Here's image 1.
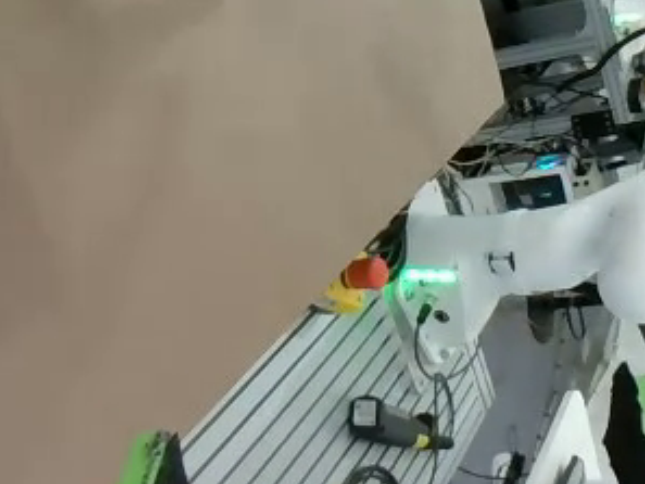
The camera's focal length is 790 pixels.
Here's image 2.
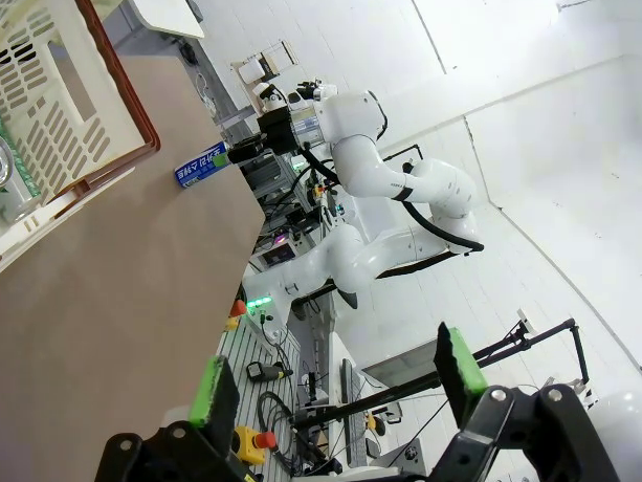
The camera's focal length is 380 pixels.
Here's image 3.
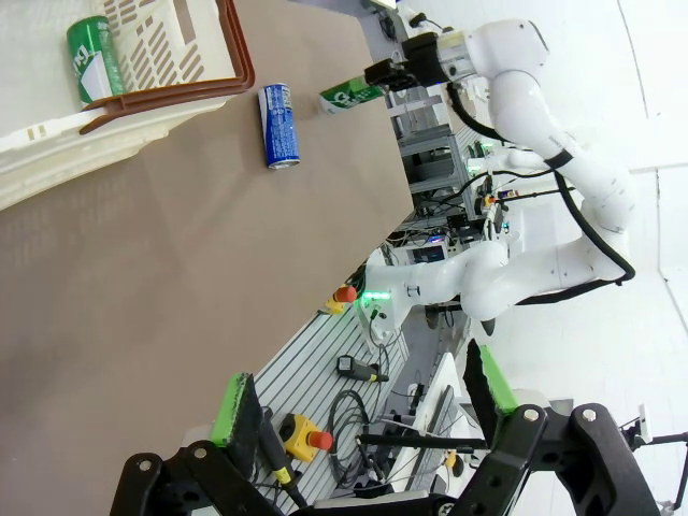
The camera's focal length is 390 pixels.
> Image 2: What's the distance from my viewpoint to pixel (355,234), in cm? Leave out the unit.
111.2
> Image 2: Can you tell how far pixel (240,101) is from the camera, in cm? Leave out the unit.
437.6
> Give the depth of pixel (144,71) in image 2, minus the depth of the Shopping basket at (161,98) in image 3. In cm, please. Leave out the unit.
55.1
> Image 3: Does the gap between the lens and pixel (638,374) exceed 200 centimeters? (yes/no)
yes
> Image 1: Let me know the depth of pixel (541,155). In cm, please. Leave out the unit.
289.2
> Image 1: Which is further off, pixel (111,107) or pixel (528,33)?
pixel (528,33)
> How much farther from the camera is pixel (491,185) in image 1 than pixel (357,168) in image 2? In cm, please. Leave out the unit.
226.3
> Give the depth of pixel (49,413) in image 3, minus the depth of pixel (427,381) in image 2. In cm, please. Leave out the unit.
-53.1
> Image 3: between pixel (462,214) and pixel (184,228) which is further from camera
pixel (462,214)
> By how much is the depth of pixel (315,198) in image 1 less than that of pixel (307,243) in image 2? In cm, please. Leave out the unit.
253.2
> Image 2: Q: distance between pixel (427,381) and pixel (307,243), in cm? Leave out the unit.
247.5
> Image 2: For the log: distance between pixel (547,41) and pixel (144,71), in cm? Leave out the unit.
456.9
